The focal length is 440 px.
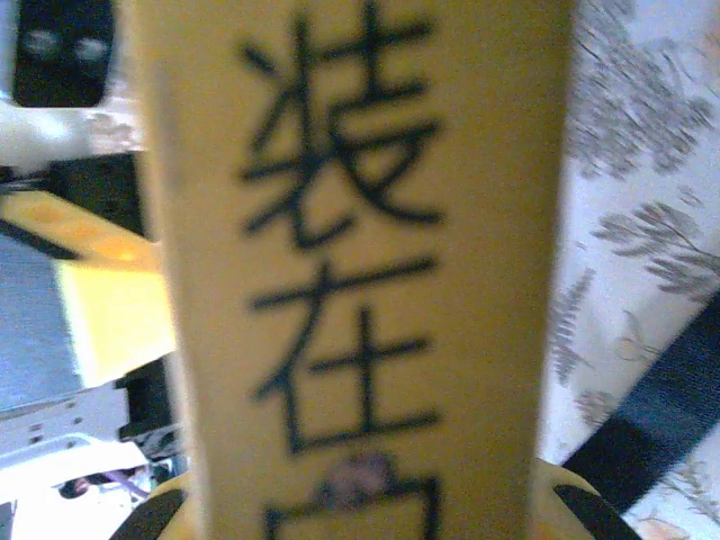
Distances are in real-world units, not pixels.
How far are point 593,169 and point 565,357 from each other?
7.4 centimetres

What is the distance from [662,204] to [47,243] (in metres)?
0.176

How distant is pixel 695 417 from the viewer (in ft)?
0.445

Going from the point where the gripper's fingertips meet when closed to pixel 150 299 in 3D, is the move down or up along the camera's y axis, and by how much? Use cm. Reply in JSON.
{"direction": "up", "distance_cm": 2.8}

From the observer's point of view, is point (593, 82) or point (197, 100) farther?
point (593, 82)

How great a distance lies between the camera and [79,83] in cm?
16.1

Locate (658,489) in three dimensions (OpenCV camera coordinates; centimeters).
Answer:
(10.0, 7.5, 14.7)

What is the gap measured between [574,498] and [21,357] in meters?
0.126

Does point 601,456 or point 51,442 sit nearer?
point 601,456

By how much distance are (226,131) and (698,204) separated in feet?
0.480

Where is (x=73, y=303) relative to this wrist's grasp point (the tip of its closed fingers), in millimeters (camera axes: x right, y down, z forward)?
(-69, -28, 8)

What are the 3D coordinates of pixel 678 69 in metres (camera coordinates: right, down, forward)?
(0.097, -0.062, 0.134)

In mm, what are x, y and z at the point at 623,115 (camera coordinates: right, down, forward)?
(89, -53, 149)

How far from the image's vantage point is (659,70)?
0.139 meters

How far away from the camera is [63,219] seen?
0.384ft

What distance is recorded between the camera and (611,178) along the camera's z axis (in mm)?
154

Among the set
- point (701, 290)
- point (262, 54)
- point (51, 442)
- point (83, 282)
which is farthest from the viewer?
point (51, 442)

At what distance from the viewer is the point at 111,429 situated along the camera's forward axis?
0.344 m

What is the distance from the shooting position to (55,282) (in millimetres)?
100

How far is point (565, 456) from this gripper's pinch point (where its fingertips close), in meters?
0.125

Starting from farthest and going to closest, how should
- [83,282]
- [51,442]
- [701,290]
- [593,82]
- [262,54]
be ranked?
[51,442]
[593,82]
[701,290]
[83,282]
[262,54]

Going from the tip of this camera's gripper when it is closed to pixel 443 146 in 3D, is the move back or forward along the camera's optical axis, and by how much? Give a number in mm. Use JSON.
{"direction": "back", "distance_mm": 51}

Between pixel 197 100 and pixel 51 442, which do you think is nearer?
pixel 197 100

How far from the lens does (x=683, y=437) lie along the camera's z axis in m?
0.139

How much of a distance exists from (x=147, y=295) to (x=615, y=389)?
0.158 m

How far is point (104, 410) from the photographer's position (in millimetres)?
348
